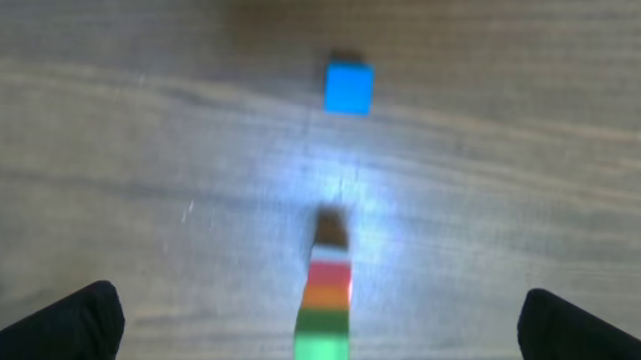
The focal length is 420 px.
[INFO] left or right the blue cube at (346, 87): right
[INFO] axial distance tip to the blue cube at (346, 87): 6.5 inches
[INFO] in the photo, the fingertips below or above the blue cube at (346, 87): below
